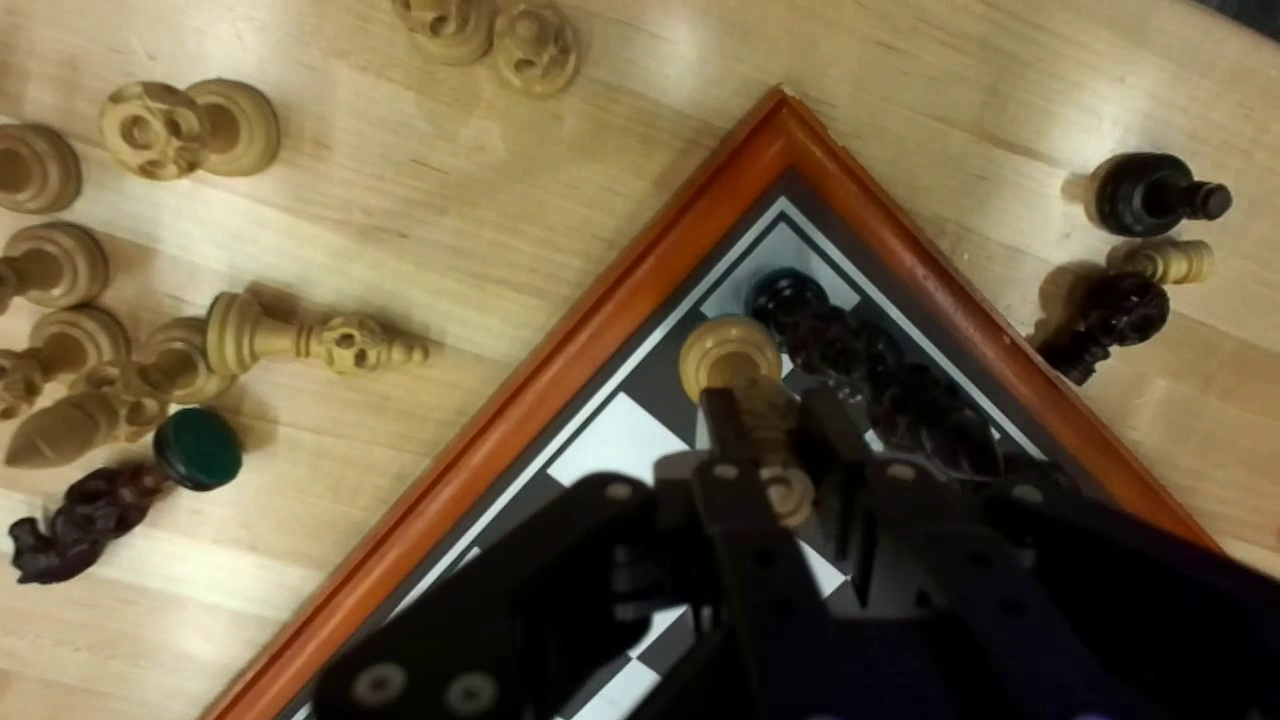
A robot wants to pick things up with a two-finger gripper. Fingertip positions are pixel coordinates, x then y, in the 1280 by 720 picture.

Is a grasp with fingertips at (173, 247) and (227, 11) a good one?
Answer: Yes

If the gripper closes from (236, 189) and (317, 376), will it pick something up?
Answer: No

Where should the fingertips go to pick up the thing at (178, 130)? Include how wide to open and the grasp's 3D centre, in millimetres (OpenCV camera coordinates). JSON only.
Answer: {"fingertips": [[186, 48], [211, 214]], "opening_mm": 47, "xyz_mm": [-129, -66, 215]}

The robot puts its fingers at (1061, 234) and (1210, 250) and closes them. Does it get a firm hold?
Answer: No

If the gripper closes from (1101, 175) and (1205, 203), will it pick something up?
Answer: Yes

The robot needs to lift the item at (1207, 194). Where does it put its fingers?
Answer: [[1128, 262], [1168, 121]]

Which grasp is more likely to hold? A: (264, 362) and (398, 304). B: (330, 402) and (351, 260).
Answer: B

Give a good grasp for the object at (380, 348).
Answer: [[322, 384], [341, 277]]

